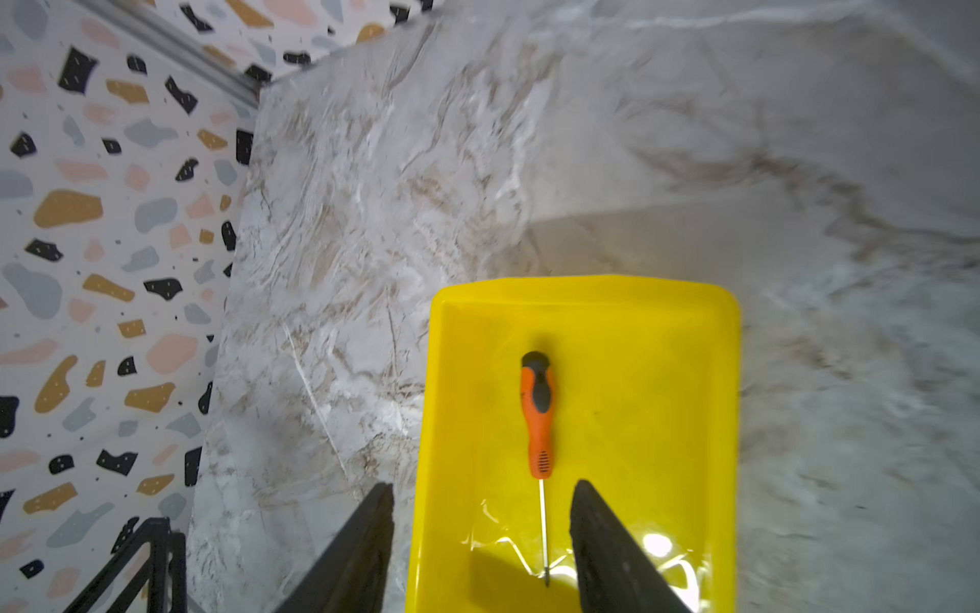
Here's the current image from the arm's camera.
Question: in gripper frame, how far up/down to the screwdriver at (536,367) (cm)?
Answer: 5.5 centimetres down

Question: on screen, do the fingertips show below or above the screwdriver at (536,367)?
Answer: below

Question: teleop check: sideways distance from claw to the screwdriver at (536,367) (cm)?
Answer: 3.9 centimetres to the right

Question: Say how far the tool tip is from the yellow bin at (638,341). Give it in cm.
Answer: 18.7 centimetres

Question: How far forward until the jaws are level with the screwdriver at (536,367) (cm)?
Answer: 12.9 centimetres

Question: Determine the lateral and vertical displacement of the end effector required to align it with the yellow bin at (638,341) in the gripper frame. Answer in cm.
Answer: 11.2 centimetres to the right, 4.4 centimetres down

